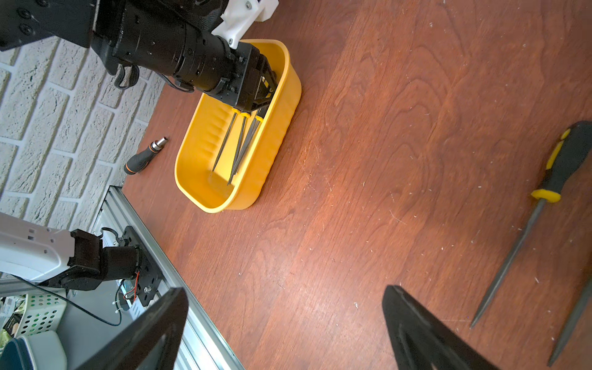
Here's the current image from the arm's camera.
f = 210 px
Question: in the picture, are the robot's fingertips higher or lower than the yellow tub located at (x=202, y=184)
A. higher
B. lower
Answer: B

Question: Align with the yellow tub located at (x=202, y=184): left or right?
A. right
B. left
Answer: B

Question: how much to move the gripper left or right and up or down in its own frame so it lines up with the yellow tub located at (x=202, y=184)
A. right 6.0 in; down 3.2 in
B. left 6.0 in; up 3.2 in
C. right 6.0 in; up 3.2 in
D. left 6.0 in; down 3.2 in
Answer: D

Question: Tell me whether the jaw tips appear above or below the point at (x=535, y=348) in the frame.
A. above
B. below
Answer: A

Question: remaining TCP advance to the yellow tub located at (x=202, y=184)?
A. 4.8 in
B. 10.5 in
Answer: B

